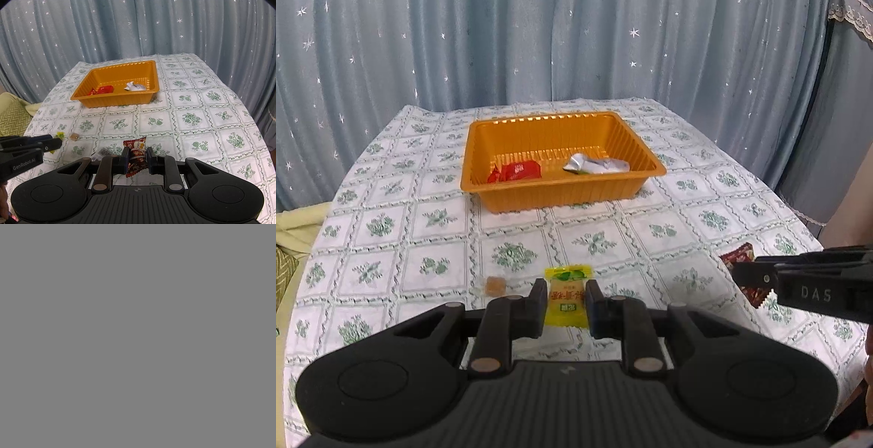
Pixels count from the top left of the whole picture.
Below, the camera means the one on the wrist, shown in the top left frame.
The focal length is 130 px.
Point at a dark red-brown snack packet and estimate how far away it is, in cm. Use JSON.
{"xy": [137, 153], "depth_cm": 13.7}
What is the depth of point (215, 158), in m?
0.23
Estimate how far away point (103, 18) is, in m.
0.61
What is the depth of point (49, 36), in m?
0.60
